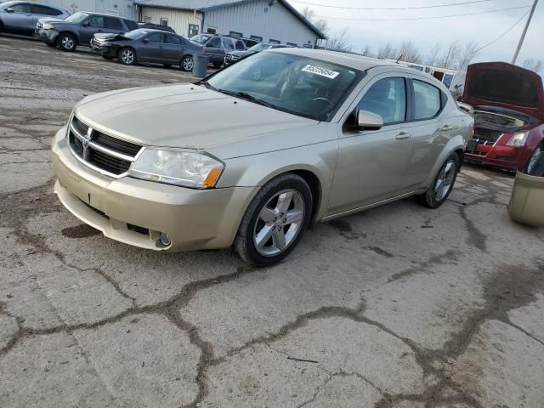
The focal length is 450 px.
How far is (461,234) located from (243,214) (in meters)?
3.13

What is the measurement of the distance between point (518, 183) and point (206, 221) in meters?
4.33

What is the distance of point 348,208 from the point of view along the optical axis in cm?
416

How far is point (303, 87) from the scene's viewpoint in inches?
158

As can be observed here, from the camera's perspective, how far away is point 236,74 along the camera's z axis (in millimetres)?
4488

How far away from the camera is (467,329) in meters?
3.21

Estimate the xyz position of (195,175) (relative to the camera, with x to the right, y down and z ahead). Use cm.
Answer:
(-49, -18, 287)

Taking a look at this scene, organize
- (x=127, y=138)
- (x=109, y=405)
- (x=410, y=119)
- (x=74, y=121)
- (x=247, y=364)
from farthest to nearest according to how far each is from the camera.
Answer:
1. (x=410, y=119)
2. (x=74, y=121)
3. (x=127, y=138)
4. (x=247, y=364)
5. (x=109, y=405)

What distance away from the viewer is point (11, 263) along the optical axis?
9.87 feet

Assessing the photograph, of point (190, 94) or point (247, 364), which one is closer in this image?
point (247, 364)

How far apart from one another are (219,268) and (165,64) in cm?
1771

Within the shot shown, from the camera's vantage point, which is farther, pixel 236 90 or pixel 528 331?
pixel 236 90

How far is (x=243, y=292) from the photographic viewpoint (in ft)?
10.3

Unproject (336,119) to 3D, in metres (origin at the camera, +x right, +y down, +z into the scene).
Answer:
(0.53, -0.70, 3.69)

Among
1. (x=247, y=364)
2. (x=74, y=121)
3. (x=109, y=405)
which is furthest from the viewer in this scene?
(x=74, y=121)

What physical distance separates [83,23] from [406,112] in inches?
707

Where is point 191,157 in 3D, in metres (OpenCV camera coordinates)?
(-0.52, -0.30, 2.89)

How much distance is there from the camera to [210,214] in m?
2.94

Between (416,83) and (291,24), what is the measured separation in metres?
38.1

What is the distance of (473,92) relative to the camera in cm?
941

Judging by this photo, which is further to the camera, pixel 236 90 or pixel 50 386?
pixel 236 90

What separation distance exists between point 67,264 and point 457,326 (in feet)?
9.15

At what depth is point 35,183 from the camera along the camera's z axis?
437 centimetres
